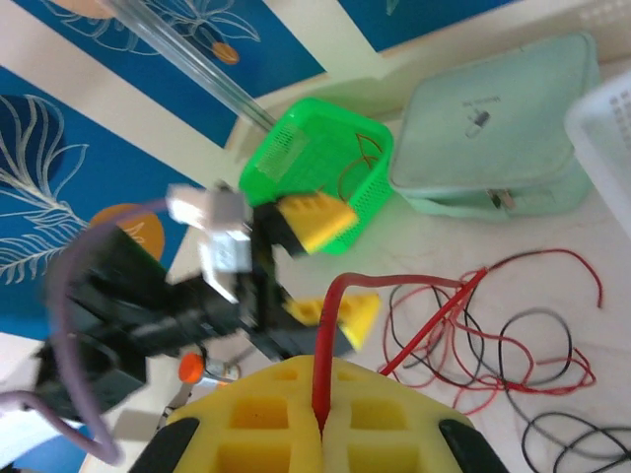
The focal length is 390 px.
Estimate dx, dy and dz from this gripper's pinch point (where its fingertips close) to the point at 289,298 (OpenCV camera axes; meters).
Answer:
(-0.021, 0.017, 0.227)

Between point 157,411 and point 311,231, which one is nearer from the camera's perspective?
point 311,231

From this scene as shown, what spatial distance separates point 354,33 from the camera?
665 millimetres

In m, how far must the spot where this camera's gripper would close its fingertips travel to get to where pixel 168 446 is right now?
0.044

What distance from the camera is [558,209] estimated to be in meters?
0.483

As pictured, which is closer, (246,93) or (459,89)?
(459,89)

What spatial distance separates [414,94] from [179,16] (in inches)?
19.64

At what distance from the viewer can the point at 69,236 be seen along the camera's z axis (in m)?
0.727

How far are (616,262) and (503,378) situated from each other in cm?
18.2

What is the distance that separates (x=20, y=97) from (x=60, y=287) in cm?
60.2

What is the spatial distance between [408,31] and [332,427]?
687 millimetres

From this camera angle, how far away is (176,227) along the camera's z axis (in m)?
0.872

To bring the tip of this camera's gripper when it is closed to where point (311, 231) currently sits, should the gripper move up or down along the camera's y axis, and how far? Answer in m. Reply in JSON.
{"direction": "up", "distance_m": 0.038}

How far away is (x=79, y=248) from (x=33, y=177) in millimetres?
545

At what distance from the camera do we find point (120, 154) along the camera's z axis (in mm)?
783

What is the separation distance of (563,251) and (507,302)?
90mm

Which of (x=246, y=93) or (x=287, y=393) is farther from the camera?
(x=246, y=93)

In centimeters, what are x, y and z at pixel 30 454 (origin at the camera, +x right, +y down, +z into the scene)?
(-50.9, 39.2, 69.1)

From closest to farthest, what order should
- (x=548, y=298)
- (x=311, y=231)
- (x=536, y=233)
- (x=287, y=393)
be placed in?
(x=287, y=393) < (x=311, y=231) < (x=548, y=298) < (x=536, y=233)

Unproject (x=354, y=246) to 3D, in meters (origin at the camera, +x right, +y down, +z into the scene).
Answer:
(0.074, 0.019, 0.701)

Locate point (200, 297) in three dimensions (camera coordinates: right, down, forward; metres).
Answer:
(-0.087, 0.046, 0.297)

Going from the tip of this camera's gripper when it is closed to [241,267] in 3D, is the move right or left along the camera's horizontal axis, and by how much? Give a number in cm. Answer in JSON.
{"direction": "left", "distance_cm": 4.9}

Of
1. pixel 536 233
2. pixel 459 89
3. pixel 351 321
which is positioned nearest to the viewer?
pixel 351 321

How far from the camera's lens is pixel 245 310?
10.62 inches

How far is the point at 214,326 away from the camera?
30.2 cm

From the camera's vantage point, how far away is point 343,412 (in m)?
0.067

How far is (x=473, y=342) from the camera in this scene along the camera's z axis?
0.494 metres
